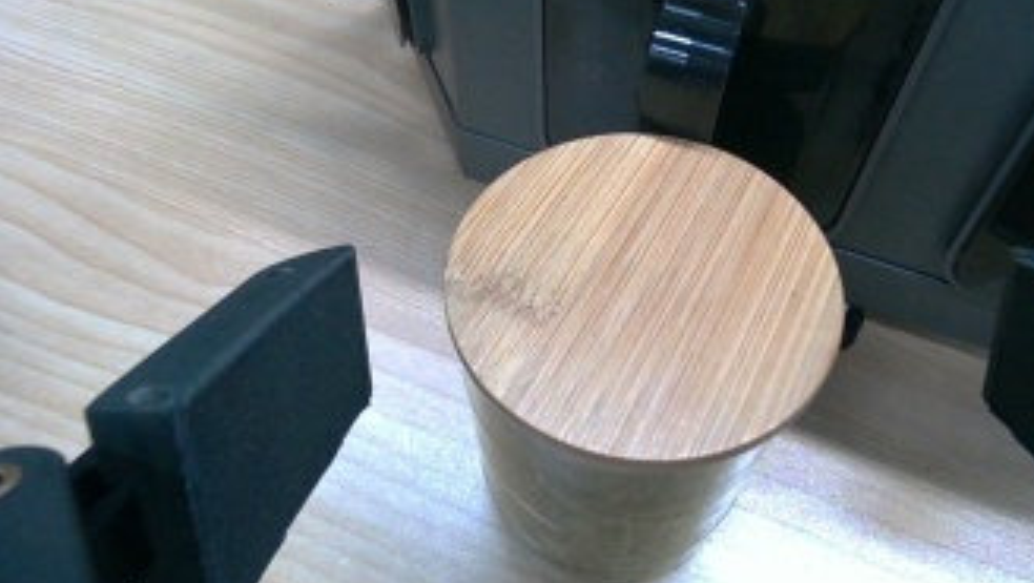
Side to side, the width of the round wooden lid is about 2.6 inches.
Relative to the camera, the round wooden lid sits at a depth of 4.5 inches.
